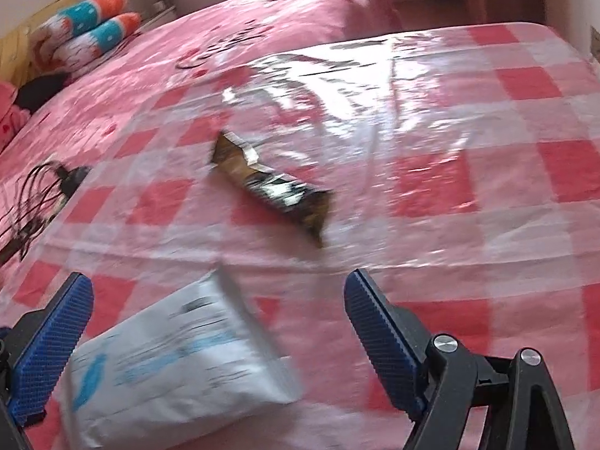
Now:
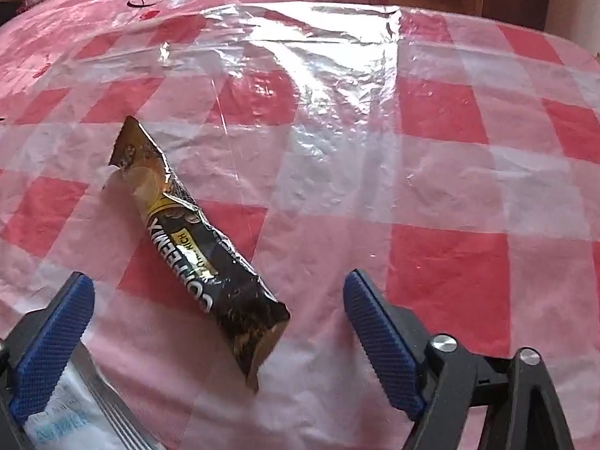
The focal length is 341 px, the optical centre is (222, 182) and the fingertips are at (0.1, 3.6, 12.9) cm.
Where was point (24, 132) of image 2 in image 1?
[126, 161]
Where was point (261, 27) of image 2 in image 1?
[295, 67]
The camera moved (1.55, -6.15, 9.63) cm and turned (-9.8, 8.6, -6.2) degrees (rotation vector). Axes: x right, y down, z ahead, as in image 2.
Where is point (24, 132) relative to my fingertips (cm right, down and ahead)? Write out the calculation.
In image 1: (126, 161)
Lens distortion: too large to triangulate
Depth by eye ≈ 27.2 cm
Right of the camera ≈ -18.2 cm
Down from the camera ≈ -4.6 cm
Offset = (right, down, depth) − fingertips = (-18.2, -4.6, 27.2) − (0.1, 3.6, 12.9) = (-18.3, -8.2, 14.3) cm
Between the fingers? no
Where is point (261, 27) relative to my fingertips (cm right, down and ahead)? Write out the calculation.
In image 1: (295, 67)
Lens distortion: too large to triangulate
Depth by eye ≈ 27.2 cm
Right of the camera ≈ 3.4 cm
Down from the camera ≈ -13.5 cm
Offset = (right, down, depth) − fingertips = (3.4, -13.5, 27.2) − (0.1, 3.6, 12.9) = (3.3, -17.1, 14.3) cm
Between the fingers? no
